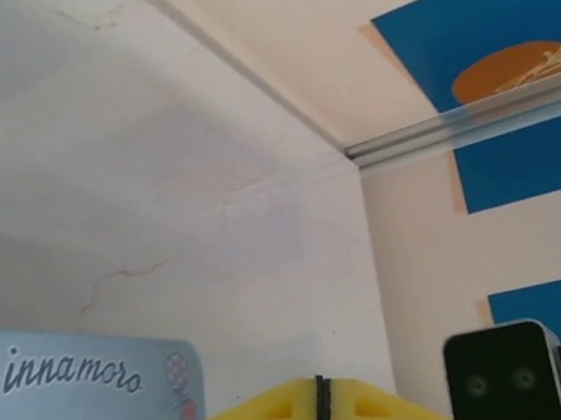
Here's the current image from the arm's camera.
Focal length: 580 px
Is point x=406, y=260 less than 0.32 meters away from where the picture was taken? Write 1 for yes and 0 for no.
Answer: 0
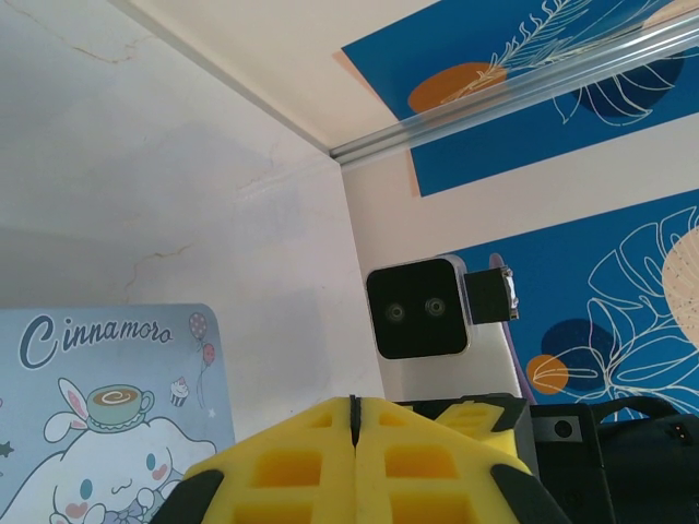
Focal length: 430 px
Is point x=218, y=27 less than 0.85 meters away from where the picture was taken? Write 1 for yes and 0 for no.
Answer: 1
